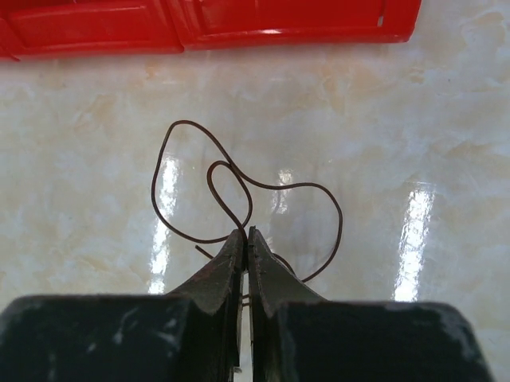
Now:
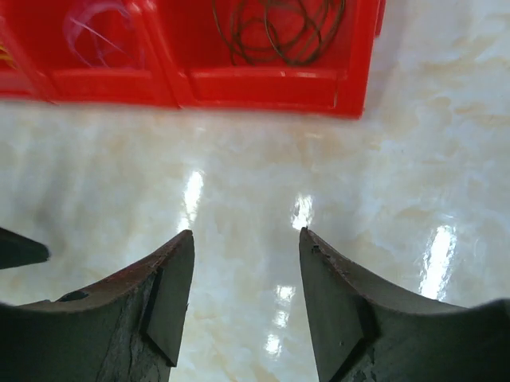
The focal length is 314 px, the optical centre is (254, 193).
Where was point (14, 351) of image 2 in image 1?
on the gripper
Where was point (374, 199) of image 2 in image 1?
[420, 138]
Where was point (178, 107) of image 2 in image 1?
[181, 47]
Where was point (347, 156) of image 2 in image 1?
[385, 92]
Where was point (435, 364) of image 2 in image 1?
on the gripper
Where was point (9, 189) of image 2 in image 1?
out of view
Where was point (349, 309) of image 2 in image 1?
on the gripper
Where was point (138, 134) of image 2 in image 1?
[127, 92]
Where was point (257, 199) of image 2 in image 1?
[282, 152]
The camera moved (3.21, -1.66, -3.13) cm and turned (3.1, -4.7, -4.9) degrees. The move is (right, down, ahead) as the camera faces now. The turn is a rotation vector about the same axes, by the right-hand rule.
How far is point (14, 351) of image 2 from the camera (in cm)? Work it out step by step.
Same point in image 1: it moves with the camera, so can't triangulate
Estimated depth: about 4.0 cm
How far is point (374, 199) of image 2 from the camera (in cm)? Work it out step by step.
Same point in image 1: (420, 138)
Lens distortion: small
Corrected for the turn = (420, 138) rotated by (-3.1, 4.7, 4.9) degrees = (457, 169)
Parallax in x = 457 - 374 = 83 px
Pixels from centre = 457 - 254 = 203 px
Depth = (focal length * move right - pixels from centre * move ahead) / parallax = (314 * 3.21 - 203 * (-3.13)) / 83 = (1007.94 - (-635.39)) / 83 = 1643.33 / 83 = 19.8 cm
